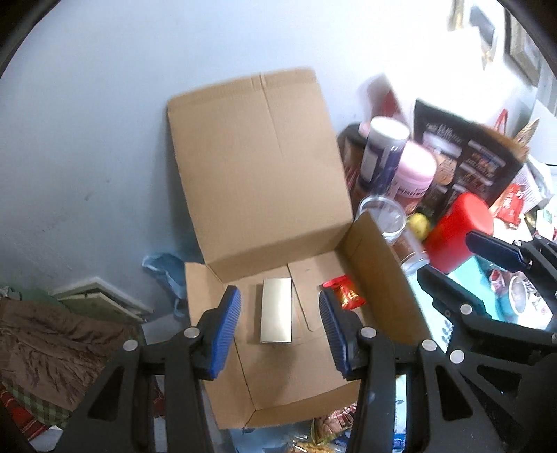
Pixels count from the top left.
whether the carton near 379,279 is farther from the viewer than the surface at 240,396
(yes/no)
yes
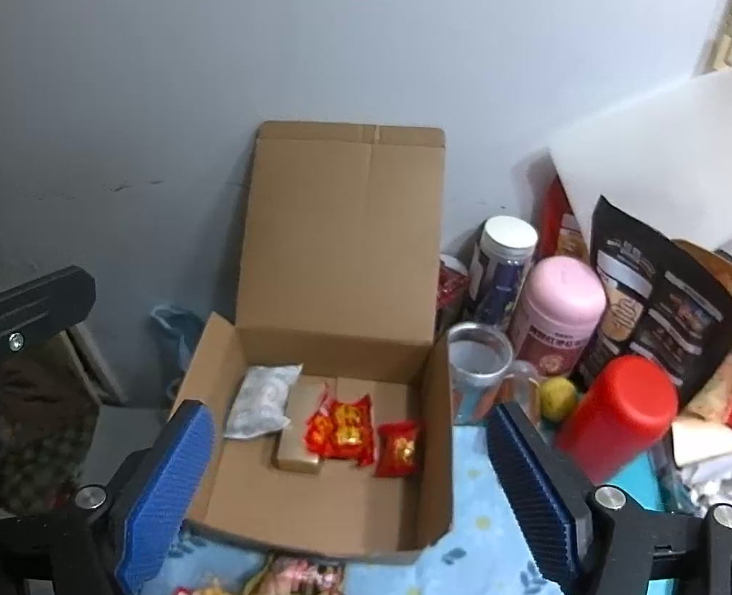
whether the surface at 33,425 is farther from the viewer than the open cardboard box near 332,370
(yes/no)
yes
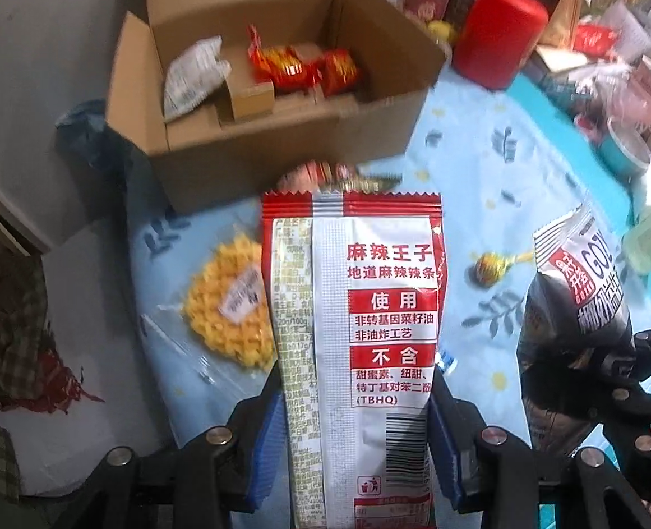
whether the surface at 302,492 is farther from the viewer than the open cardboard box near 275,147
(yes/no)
no
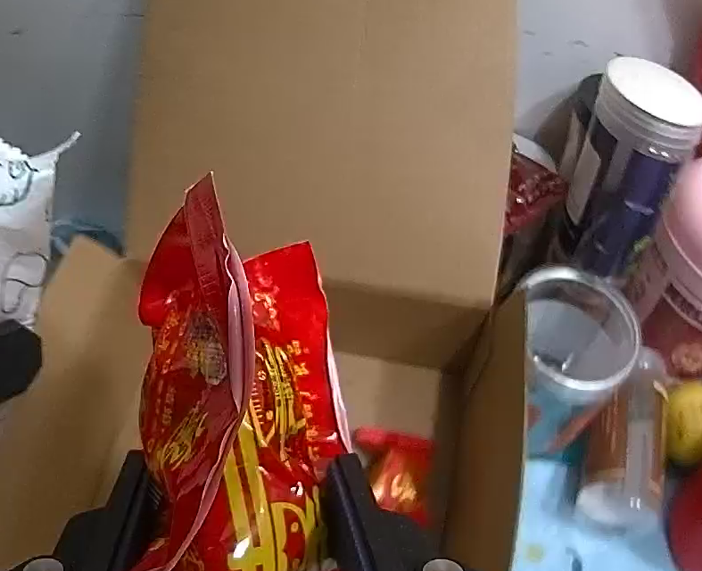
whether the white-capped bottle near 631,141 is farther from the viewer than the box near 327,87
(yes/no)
no
